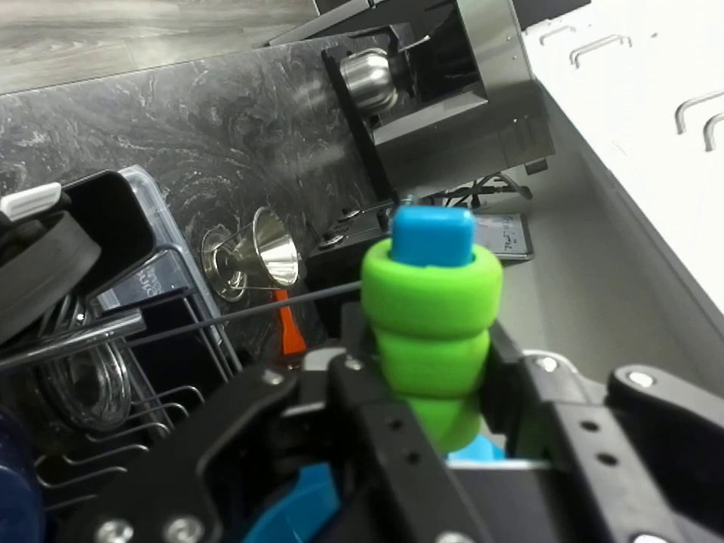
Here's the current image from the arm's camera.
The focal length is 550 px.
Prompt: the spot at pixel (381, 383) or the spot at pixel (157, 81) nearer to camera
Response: spot at pixel (381, 383)

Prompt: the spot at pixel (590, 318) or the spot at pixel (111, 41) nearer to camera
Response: spot at pixel (590, 318)

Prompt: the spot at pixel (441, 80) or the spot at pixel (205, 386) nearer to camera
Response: spot at pixel (205, 386)

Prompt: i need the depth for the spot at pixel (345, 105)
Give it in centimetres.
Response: 143.6

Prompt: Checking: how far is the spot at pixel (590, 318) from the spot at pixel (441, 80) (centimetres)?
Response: 75.6

